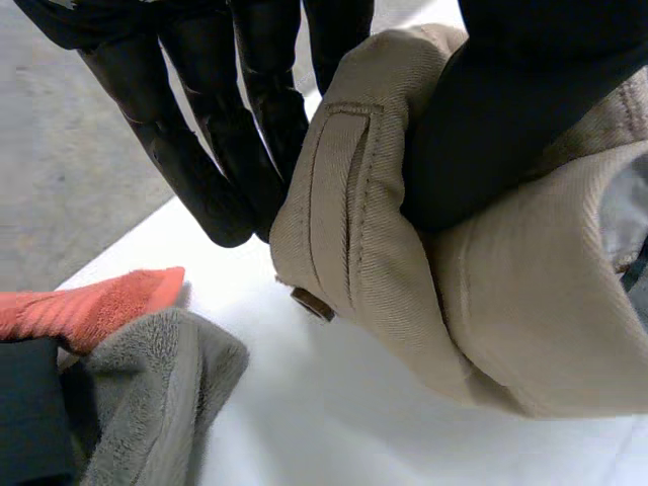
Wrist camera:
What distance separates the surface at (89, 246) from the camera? 518 mm
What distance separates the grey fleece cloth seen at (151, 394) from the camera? 230 mm
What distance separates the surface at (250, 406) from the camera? 236 mm
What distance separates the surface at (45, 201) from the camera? 475 mm
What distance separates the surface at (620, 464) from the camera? 161 mm
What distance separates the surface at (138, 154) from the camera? 520 mm
